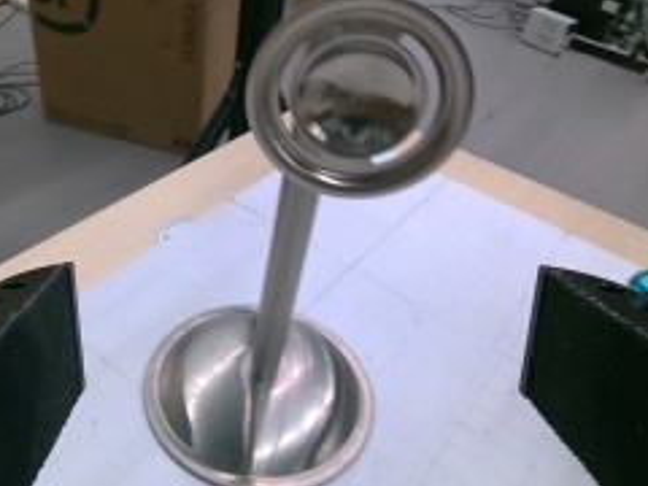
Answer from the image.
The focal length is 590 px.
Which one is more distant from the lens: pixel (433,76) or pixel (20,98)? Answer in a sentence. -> From the camera's viewpoint, the farther of pixel (433,76) and pixel (20,98) is pixel (20,98).
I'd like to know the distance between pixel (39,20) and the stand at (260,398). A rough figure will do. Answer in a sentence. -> The straight-line distance between pixel (39,20) and the stand at (260,398) is 160 centimetres.
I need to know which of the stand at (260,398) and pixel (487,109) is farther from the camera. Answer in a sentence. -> Of the stand at (260,398) and pixel (487,109), the camera is farther from pixel (487,109).
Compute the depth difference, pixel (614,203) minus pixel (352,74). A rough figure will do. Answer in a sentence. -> How much farther pixel (614,203) is than pixel (352,74) from the camera: 175 centimetres.
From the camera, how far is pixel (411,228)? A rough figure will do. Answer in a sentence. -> From where the picture was taken, pixel (411,228) is about 55 centimetres away.
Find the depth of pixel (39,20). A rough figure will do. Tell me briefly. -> The photo places pixel (39,20) at a depth of 158 centimetres.
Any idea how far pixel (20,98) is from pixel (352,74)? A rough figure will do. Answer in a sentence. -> The segment joining pixel (20,98) and pixel (352,74) has a length of 194 centimetres.
